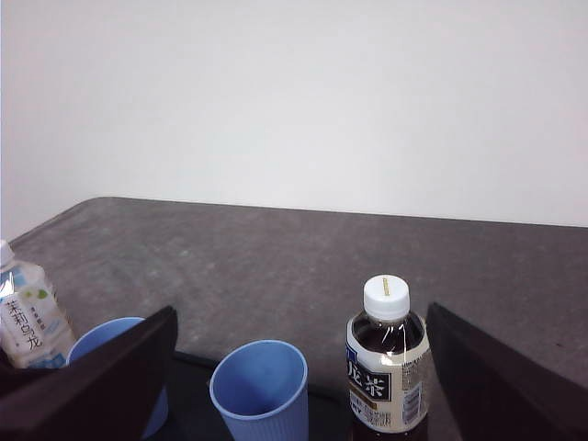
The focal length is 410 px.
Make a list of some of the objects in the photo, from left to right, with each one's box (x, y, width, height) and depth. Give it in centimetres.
1. clear plastic bottle: [0, 240, 75, 128]; 40.6 cm
2. blue plastic cup: [209, 340, 100, 101]; 39.9 cm

